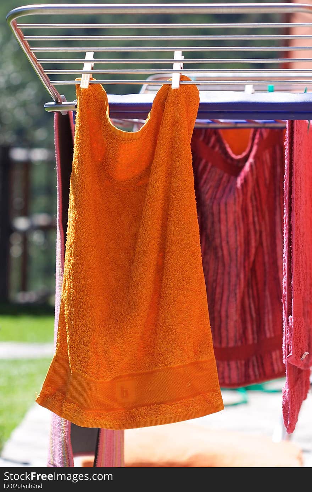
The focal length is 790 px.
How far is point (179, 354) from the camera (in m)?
1.162
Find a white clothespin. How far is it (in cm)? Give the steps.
Location: (177, 67)
Endpoints: (174, 88), (179, 51)
Span in pixels = √((179 − 174)² + (88 − 51)²) = 37 px
True span ≈ 5.6 cm
Distance = focal length × true span ÷ span in pixels = 790 × 5.6 ÷ 37 = 119.6 cm
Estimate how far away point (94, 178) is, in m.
1.199
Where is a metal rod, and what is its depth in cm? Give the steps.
Location: (34, 62)
Endpoints: (11, 21), (59, 101)
Span in pixels = √((59 − 11)² + (101 − 21)²) = 93 px
True span ≈ 14.3 cm
Distance = focal length × true span ÷ span in pixels = 790 × 14.3 ÷ 93 = 121.5 cm
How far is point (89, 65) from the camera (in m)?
1.198
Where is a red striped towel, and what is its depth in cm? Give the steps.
Location: (297, 268)
Endpoints: (293, 431), (300, 121)
Span in pixels = √((300 − 293)² + (431 − 121)²) = 310 px
True span ≈ 49.1 cm
Distance = focal length × true span ÷ span in pixels = 790 × 49.1 ÷ 310 = 125.1 cm
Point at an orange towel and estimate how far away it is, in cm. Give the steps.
Location: (132, 274)
Endpoints: (130, 426), (162, 87)
Span in pixels = √((162 − 130)² + (426 − 87)²) = 341 px
True span ≈ 51.0 cm
Distance = focal length × true span ÷ span in pixels = 790 × 51.0 ÷ 341 = 118.2 cm
